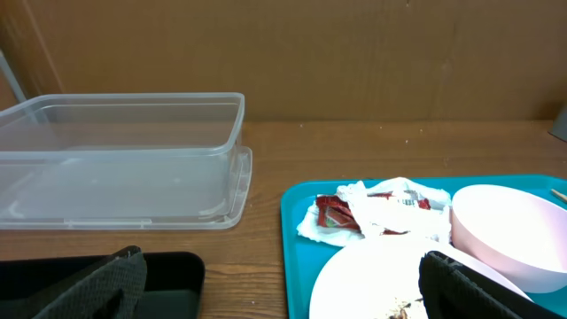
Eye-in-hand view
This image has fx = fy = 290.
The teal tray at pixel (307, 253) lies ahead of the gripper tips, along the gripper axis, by 16 centimetres.
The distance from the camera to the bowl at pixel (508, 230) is 32 centimetres.
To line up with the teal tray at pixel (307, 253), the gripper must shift right.
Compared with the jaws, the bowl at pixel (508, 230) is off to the right.
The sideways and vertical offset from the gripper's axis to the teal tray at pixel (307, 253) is 3 centimetres to the right and 15 centimetres down.
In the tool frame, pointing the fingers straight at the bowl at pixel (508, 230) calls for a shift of 25 centimetres to the right and 14 centimetres down.
